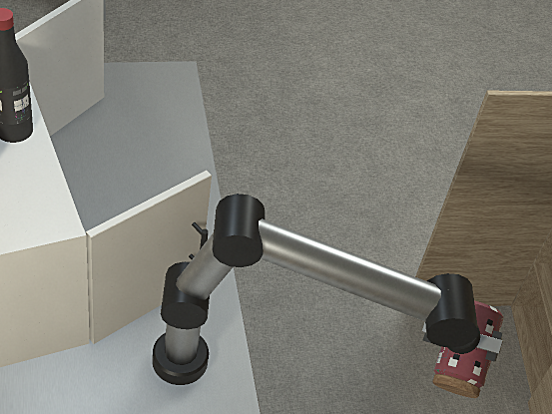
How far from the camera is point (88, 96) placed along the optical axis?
199.1 cm

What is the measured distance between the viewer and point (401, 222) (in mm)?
2750

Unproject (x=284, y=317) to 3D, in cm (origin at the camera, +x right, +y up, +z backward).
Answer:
(2.3, -28.6, -247.8)

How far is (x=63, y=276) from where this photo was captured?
4.841 ft

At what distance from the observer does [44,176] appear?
1.492 metres

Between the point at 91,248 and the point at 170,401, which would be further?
the point at 170,401

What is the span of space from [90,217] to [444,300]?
76.9 cm

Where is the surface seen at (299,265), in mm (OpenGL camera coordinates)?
(34, -83, -1351)

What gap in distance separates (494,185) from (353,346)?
1.844ft

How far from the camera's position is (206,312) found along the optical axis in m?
1.461

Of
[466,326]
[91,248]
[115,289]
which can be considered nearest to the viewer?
[466,326]

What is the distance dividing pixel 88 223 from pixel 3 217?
390 millimetres

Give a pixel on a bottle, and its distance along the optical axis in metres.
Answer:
[9, 82], 1.437 metres

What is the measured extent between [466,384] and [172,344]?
1.565 feet

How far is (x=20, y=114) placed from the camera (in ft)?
4.897

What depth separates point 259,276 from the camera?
8.385 feet

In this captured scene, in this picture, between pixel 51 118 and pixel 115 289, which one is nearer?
pixel 115 289

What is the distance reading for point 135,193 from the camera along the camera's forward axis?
6.165ft
